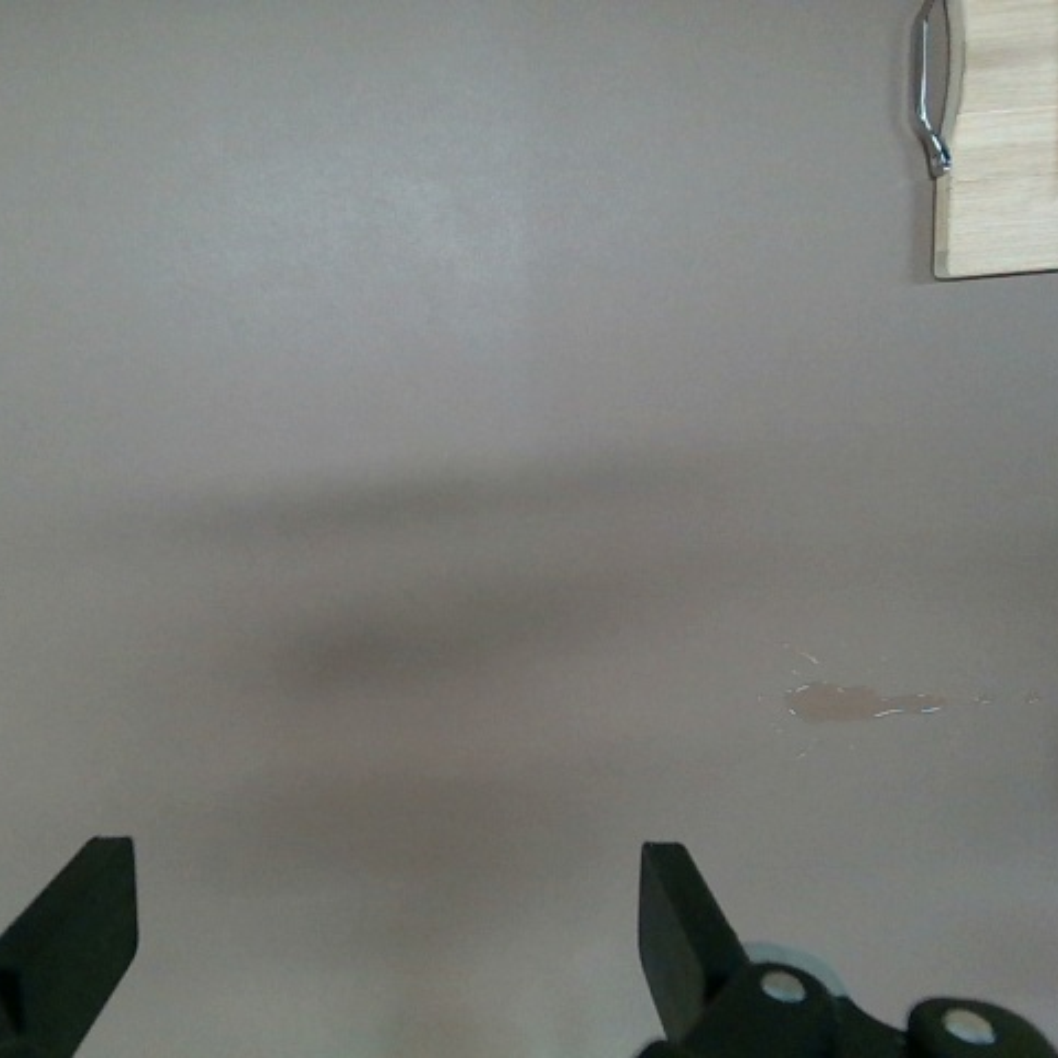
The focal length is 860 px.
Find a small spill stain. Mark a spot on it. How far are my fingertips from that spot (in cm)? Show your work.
Where the fingertips would meet: pixel (391, 861), depth ≈ 16.4 cm
Small spill stain: pixel (818, 704), depth ≈ 59.2 cm
Ahead = object depth − fingertip depth = 59.2 − 16.4 = 42.8 cm
Right of the fingertips ≈ 27.0 cm
Down from the fingertips ≈ 5.3 cm
Total distance = √(ahead² + right² + down²) = √(42.8² + 27.0² + 5.3²) = 50.9 cm
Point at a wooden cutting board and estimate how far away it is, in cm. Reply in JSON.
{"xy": [1015, 210], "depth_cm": 51.7}
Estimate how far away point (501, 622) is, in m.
0.569
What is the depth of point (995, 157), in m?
0.509
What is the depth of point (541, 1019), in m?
0.649
